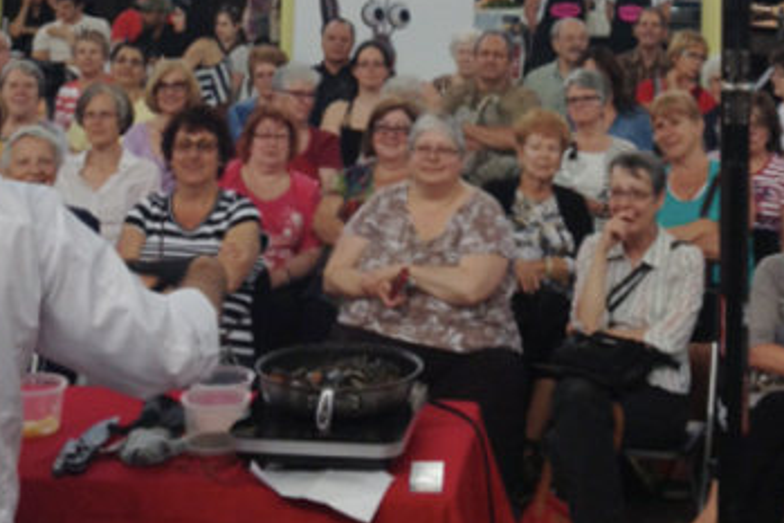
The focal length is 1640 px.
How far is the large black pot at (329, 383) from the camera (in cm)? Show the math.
Edges: (260, 391), (420, 372)
Actual size ≈ 27.3 cm
Apparent size = √((420 − 260)² + (391 − 372)²) = 161 px
Depth = focal length × actual size ÷ apparent size = 1640 × 27.3 ÷ 161 = 278.1 cm
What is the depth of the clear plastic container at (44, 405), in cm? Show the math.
Edges: (44, 372), (44, 436)
Actual size ≈ 11.7 cm
Apparent size = 436 − 372 = 64 px
Depth = focal length × actual size ÷ apparent size = 1640 × 11.7 ÷ 64 = 299.8 cm
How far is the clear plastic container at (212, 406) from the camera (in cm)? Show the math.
Edges: (181, 400), (251, 400)
Actual size ≈ 12.4 cm
Apparent size = 251 − 181 = 70 px
Depth = focal length × actual size ÷ apparent size = 1640 × 12.4 ÷ 70 = 290.5 cm
